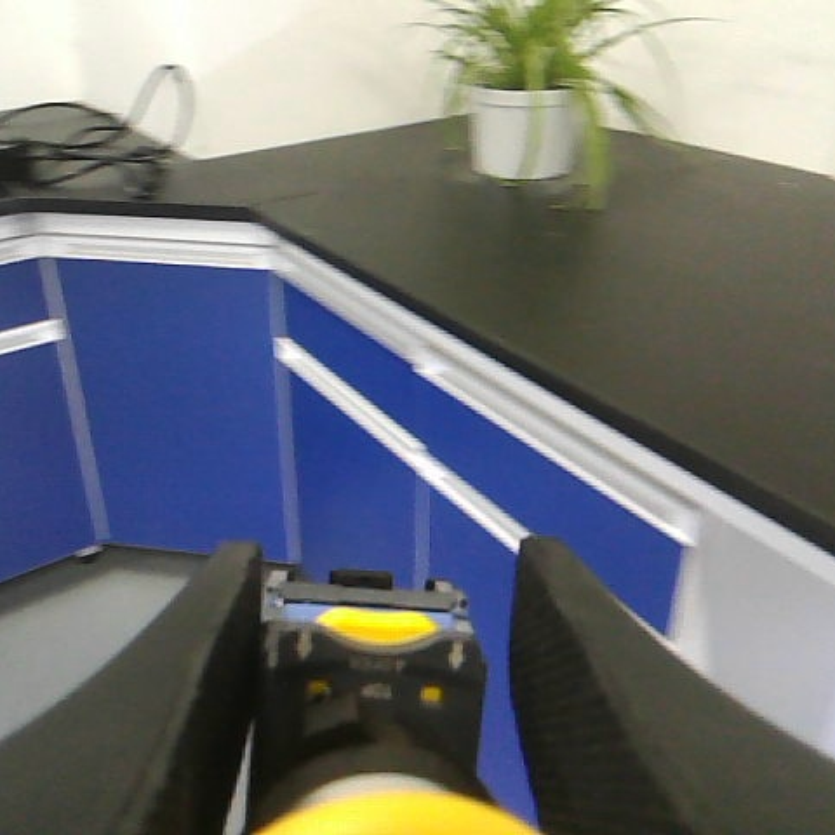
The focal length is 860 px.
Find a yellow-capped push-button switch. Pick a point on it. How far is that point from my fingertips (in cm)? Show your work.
Where the fingertips would meet: pixel (389, 604), depth ≈ 12.0 cm
Yellow-capped push-button switch: pixel (381, 627), depth ≈ 10.0 cm
Forward = object depth - fingertip depth = 10.0 - 12.0 = -2.0 cm
Right of the fingertips ≈ -0.1 cm
Down from the fingertips ≈ -0.2 cm
Distance = √(forward² + right² + down²) = √((-2.0)² + (-0.1)² + (-0.2)²) = 2.0 cm
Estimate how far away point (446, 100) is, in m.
1.62
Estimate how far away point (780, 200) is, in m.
1.14
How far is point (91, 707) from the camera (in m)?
0.08
